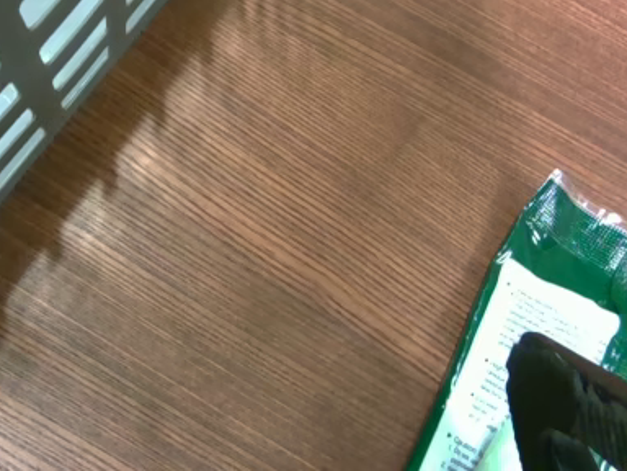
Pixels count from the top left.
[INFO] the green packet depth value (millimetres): 230
